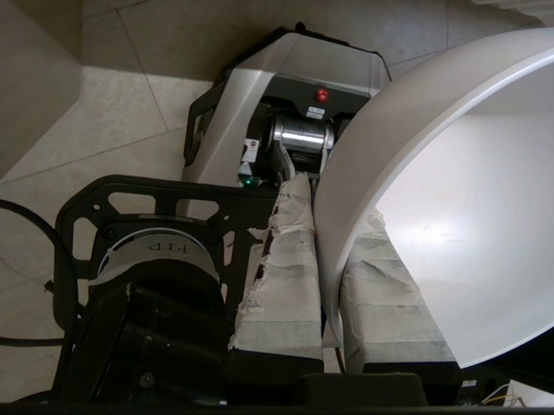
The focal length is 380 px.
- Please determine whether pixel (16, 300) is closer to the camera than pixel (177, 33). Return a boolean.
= False
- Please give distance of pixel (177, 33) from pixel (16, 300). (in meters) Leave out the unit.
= 1.026
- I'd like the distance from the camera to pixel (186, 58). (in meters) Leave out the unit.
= 1.030
